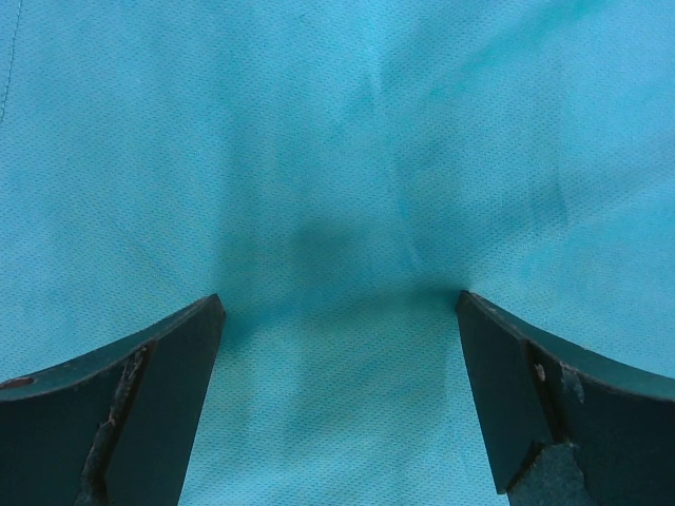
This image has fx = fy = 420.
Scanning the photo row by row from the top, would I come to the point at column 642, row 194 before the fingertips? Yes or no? yes
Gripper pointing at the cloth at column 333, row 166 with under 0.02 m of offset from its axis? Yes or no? no
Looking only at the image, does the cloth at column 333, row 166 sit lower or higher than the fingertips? higher
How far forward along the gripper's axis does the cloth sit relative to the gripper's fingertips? about 0.040 m
